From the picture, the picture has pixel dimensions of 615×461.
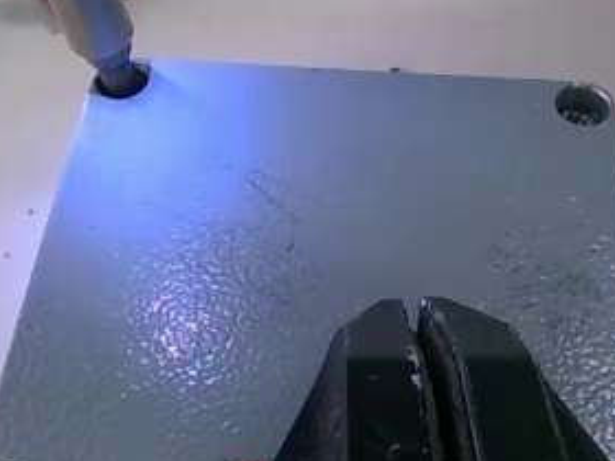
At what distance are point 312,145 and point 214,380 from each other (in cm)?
3.7

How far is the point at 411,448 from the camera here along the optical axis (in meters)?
0.07

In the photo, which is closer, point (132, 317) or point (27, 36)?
point (132, 317)

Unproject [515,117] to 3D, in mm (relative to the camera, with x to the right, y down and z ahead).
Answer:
(30, -16, 123)

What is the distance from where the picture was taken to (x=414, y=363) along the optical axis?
0.09 meters

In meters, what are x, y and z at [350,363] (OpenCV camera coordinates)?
(0.004, 0.013, 0.087)

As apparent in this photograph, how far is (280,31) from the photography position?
21.0cm

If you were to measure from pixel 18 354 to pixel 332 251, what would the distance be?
0.134ft

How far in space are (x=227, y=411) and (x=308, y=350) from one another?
0.48 inches

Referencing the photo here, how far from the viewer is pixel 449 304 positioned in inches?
4.03

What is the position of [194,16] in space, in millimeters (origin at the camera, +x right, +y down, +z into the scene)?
(-28, -52, 214)

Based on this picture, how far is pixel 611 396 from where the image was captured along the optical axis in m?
0.10

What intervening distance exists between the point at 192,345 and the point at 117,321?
0.034 feet

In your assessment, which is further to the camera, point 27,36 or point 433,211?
point 27,36

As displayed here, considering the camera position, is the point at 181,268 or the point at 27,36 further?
the point at 27,36

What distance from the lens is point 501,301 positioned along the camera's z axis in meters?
0.11

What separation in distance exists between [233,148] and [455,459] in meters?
0.06

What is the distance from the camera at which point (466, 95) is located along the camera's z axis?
0.414ft

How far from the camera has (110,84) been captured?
0.14 metres

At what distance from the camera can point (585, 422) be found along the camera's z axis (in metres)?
0.10
